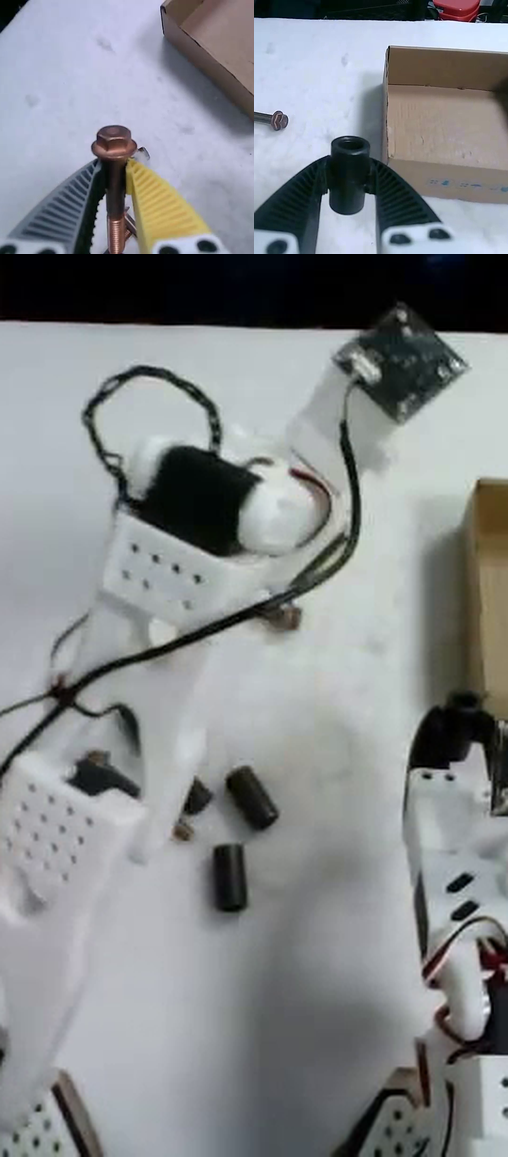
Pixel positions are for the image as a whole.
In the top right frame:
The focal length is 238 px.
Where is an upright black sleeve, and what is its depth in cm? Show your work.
Pixel: (348, 185)
Edges: (350, 136), (350, 214)
Apparent size = 214 − 136 = 78 px
Real size ≈ 4.1 cm
Distance = focal length × real size / apparent size = 238 × 4.1 / 78 = 12.5 cm
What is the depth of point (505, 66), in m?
0.251
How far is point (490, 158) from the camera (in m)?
0.218
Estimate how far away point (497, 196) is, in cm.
18.0
